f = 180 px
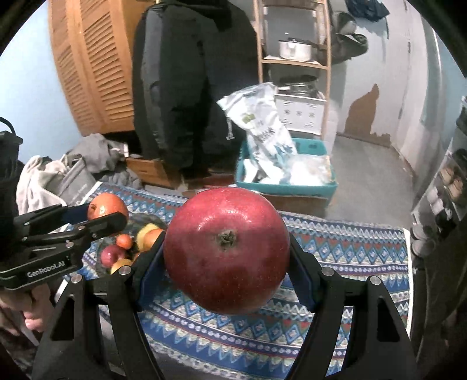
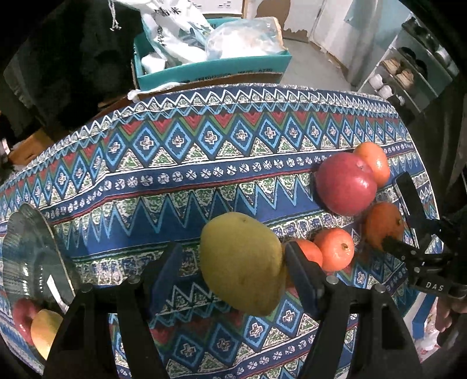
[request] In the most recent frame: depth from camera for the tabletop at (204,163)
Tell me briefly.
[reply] Maybe 18.1 cm.
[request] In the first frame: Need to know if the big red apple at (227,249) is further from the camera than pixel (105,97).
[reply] no
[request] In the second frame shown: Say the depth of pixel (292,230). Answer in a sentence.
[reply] The depth is 17.8 cm.
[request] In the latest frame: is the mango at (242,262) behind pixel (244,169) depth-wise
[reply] no
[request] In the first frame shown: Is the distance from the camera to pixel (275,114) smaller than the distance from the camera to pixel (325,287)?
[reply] no
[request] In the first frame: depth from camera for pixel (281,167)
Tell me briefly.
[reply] Approximately 61.4 cm.
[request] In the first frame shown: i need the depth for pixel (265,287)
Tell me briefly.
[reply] About 8.0 cm.
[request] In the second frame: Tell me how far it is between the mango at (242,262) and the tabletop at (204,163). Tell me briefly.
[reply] About 11.3 cm.
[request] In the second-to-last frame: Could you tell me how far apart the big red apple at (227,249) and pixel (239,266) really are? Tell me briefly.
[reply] Around 1.0 cm.
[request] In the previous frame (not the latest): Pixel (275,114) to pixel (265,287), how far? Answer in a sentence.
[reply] That's roughly 65.3 cm.
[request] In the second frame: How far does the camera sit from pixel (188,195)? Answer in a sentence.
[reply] I'd say 16.6 cm.
